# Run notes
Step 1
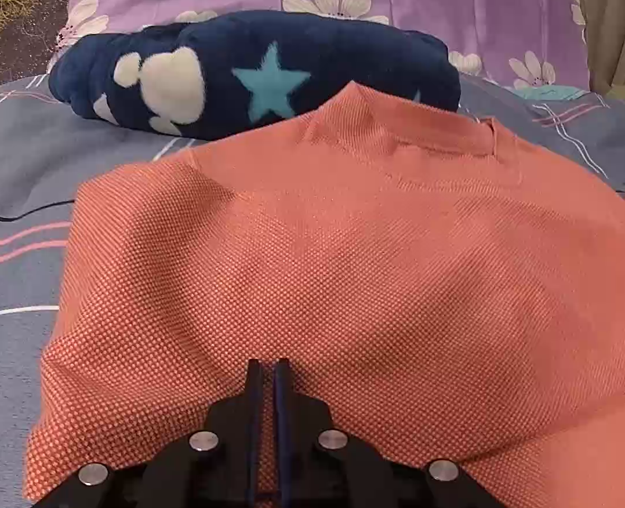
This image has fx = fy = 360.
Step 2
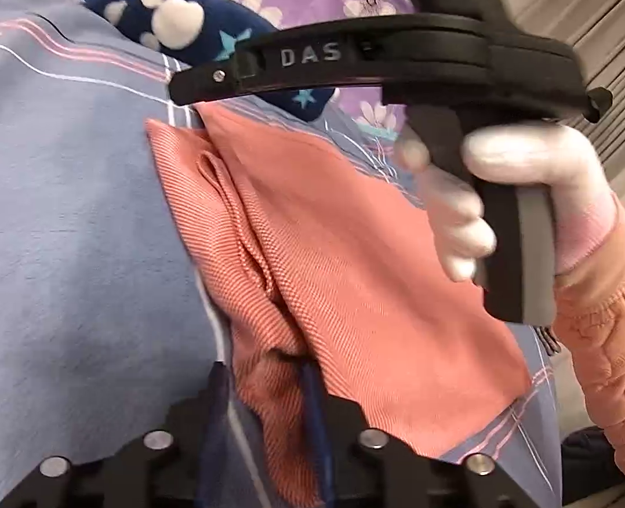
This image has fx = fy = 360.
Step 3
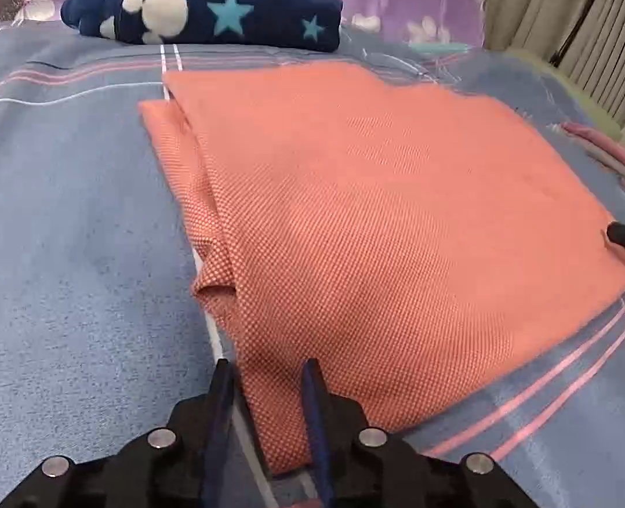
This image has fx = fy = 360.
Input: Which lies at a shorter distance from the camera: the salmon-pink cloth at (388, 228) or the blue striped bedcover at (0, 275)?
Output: blue striped bedcover
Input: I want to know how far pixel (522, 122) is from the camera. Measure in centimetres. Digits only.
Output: 36.5
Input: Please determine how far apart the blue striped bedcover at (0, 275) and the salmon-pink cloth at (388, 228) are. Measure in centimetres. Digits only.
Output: 17.6
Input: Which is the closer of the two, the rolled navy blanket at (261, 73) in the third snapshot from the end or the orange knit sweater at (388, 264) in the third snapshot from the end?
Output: orange knit sweater
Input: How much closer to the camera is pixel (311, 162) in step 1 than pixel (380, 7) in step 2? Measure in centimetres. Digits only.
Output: 82.0
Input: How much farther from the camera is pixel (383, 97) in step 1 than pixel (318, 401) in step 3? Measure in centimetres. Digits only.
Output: 10.4
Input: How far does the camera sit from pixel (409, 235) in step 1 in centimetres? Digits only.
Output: 15.5
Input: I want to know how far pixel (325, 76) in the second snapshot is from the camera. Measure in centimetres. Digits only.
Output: 9.9
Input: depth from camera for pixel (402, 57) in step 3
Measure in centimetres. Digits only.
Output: 66.9
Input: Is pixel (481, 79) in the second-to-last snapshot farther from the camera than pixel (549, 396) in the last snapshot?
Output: No.
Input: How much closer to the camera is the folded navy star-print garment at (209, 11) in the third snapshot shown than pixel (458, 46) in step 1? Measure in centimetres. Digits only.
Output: 38.2
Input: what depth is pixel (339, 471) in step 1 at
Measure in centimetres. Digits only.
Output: 6.9
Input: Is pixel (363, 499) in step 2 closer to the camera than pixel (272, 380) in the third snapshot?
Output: Yes.
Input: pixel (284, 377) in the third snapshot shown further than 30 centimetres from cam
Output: No.
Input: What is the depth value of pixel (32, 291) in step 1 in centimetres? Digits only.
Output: 12.3
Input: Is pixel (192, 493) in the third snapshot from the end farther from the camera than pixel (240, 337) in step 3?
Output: No.
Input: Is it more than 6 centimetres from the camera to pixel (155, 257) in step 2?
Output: Yes.
